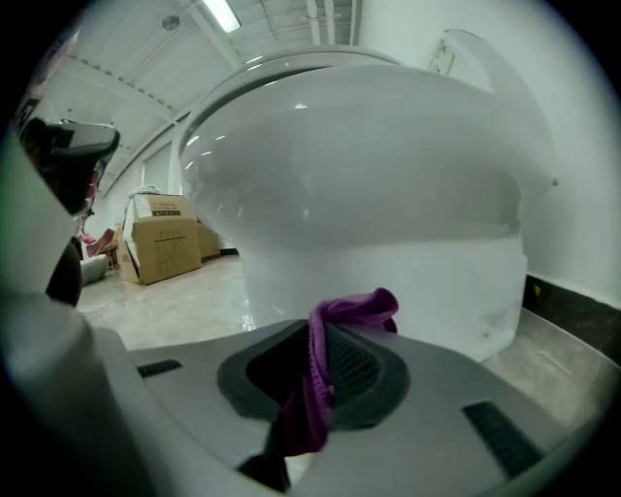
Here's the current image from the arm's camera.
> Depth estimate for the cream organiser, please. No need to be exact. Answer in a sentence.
This image doesn't seem to have a cream organiser in it.
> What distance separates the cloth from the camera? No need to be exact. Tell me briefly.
Roughly 10 cm.
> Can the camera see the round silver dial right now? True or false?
False.
